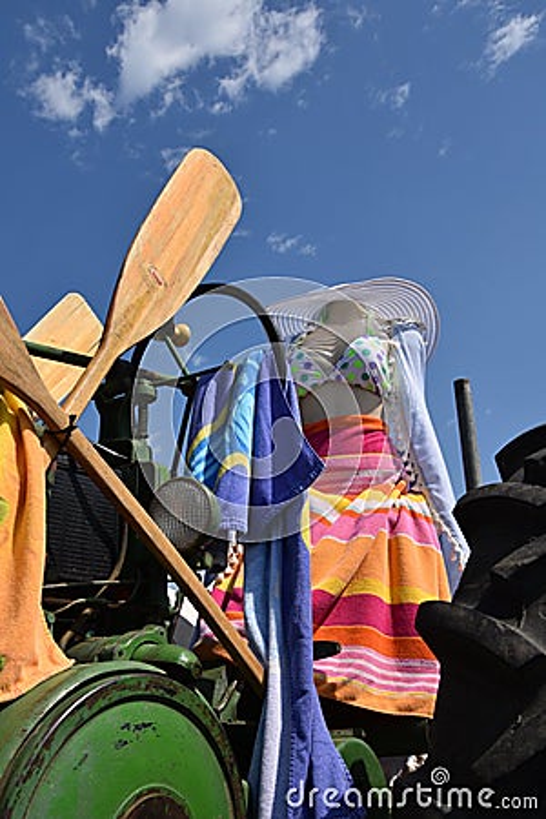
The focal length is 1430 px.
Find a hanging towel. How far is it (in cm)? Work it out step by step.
Pixel: (426, 446)
Edges: (397, 326), (455, 588)
Apparent size = √((455 - 397)² + (588 - 326)²) = 268 px
Actual size ≈ 72.6 cm
Distance from the camera = focal length × actual size / apparent size = 1430 × 72.6 / 268 = 387.4 cm
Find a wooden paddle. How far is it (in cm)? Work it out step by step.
Pixel: (164, 261)
Edges: (73, 414), (221, 164)
Apparent size = √((221 - 73)² + (414 - 164)²) = 291 px
Actual size ≈ 66.2 cm
Distance from the camera = focal length × actual size / apparent size = 1430 × 66.2 / 291 = 325.3 cm
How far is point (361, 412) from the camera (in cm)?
400.0
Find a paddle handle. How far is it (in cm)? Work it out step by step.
Pixel: (166, 556)
Edges: (71, 434), (262, 685)
Apparent size = √((262 - 71)² + (685 - 434)²) = 315 px
Actual size ≈ 63.2 cm
Distance from the camera = focal length × actual size / apparent size = 1430 × 63.2 / 315 = 286.9 cm
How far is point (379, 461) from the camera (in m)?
3.837
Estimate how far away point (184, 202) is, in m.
3.337
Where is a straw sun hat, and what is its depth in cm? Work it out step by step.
Pixel: (366, 297)
Edges: (268, 308), (435, 306)
Apparent size = √((435 - 268)² + (308 - 306)²) = 167 px
Actual size ≈ 52.9 cm
Distance from the camera = focal length × actual size / apparent size = 1430 × 52.9 / 167 = 453.0 cm
